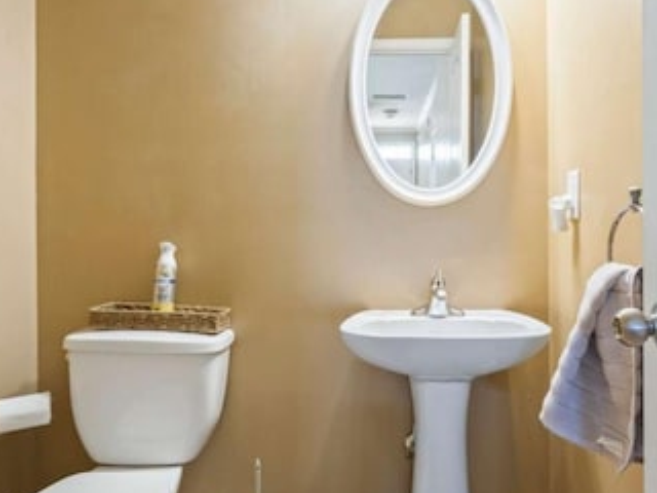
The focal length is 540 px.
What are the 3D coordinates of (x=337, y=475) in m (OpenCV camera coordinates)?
(0.04, 0.70, 1.66)

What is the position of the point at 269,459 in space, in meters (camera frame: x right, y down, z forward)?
(-0.17, 0.65, 1.68)

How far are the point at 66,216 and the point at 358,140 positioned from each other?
3.06 ft

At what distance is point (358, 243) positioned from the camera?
164 centimetres

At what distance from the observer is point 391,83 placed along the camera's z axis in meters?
1.63

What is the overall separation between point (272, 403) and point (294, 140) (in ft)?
2.66

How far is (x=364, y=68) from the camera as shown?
5.29 feet

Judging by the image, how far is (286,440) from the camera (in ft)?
5.51

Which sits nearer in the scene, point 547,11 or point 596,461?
point 596,461

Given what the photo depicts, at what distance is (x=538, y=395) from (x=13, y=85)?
1814mm

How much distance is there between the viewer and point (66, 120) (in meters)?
1.74

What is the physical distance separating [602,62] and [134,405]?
146 centimetres

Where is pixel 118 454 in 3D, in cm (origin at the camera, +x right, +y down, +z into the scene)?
(-56, 56, 152)

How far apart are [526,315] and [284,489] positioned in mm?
915

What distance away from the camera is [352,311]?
5.41 feet

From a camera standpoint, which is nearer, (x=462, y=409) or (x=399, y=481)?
(x=462, y=409)

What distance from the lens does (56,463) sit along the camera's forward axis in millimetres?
1769

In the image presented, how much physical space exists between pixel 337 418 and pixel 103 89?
125cm

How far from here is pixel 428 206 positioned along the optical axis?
1613mm

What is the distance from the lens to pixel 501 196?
160 centimetres
